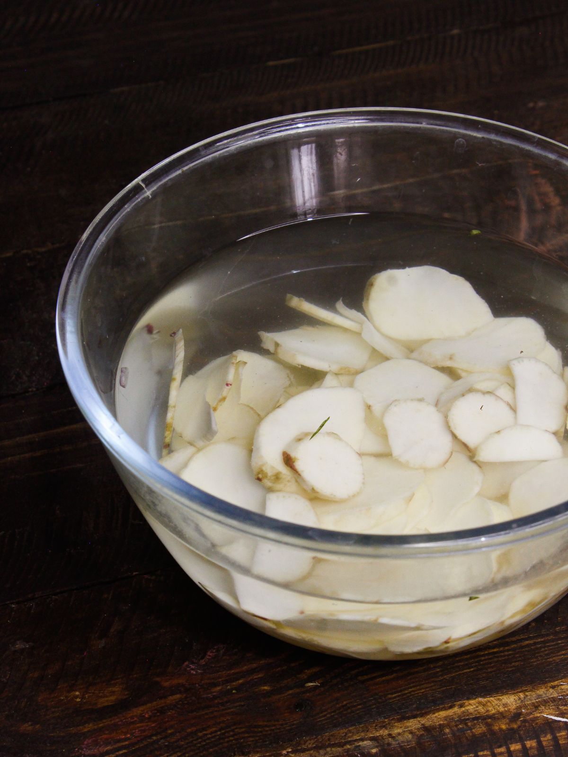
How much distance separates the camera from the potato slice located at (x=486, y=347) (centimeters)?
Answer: Maybe 55.6cm.
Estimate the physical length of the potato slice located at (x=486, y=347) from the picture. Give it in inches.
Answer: Somewhere around 2.0in.
